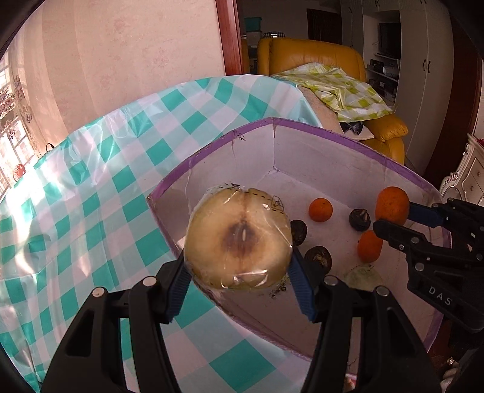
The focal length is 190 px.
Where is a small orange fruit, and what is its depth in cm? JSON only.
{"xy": [320, 212], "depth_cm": 25.6}
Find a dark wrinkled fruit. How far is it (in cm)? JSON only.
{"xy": [298, 227], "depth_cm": 24.4}
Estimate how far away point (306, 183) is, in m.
0.33
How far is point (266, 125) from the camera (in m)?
0.29
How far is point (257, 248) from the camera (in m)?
0.10
